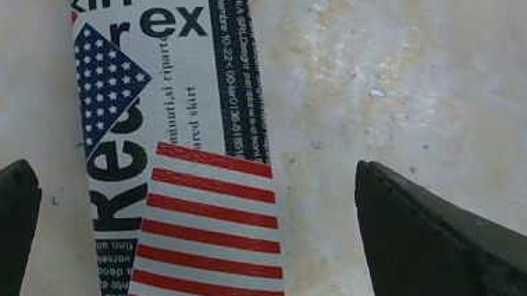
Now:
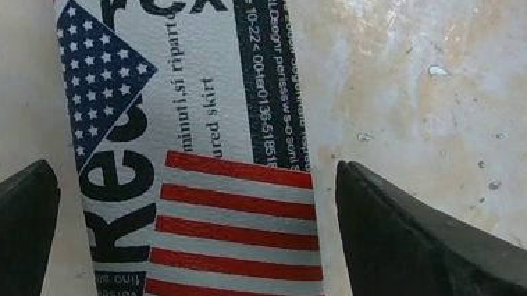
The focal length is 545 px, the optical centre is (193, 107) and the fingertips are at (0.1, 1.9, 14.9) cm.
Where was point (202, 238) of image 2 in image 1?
[183, 213]
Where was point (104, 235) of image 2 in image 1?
[105, 209]
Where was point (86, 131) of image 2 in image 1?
[95, 125]
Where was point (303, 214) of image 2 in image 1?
[265, 198]
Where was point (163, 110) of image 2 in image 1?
[155, 110]
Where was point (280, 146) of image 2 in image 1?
[246, 142]
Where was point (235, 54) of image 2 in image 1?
[213, 70]
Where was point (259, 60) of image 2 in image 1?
[231, 75]
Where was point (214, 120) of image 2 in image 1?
[195, 119]
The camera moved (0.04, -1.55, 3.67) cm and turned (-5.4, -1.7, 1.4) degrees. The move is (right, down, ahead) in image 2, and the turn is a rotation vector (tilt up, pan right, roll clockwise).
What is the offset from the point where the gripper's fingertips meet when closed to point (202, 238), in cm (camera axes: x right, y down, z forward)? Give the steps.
Match in image 1: (183, 213)
Lens distortion: small
With the camera's turn undone = (183, 213) rotated by (5.4, 1.7, -1.4) degrees = (201, 161)
Disparity in y = 161 − 238 = -77 px
Pixels from centre = 161 − 107 = 54 px
Depth = (focal length × move down − pixels from centre × move ahead) / disparity = (545 × (-1.55) − 54 × 3.67) / (-77) = (-844.75 − 198.18) / (-77) = -1042.93 / (-77) = 13.5 cm
Right of the camera = (x − centre x) × depth / focal length = (202 − 193) × 13.5 / 545 = 0.2 cm
Down from the camera = (y − centre y) × depth / focal length = (238 − 107) × 13.5 / 545 = 3.2 cm
From the fingertips = (right, down, depth) − fingertips = (0.2, 3.2, 13.5) − (0.1, 1.9, 14.9) = (0.1, 1.3, -1.4) cm
Between the fingers? yes
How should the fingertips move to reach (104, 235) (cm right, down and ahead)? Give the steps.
Match in image 1: (105, 209)
Lens distortion: small
With the camera's turn undone = (105, 209) rotated by (5.4, 1.7, -1.4) degrees = (124, 158)
Disparity in y = 158 − 235 = -77 px
Pixels from centre = 158 − 107 = 51 px
Depth = (focal length × move down − pixels from centre × move ahead) / disparity = (545 × (-1.55) − 51 × 3.67) / (-77) = (-844.75 − 187.17) / (-77) = -1031.92 / (-77) = 13.4 cm
Right of the camera = (x − centre x) × depth / focal length = (104 − 193) × 13.4 / 545 = -2.2 cm
Down from the camera = (y − centre y) × depth / focal length = (235 − 107) × 13.4 / 545 = 3.1 cm
From the fingertips = (right, down, depth) − fingertips = (-2.2, 3.1, 13.4) − (0.1, 1.9, 14.9) = (-2.3, 1.2, -1.5) cm
Between the fingers? maybe
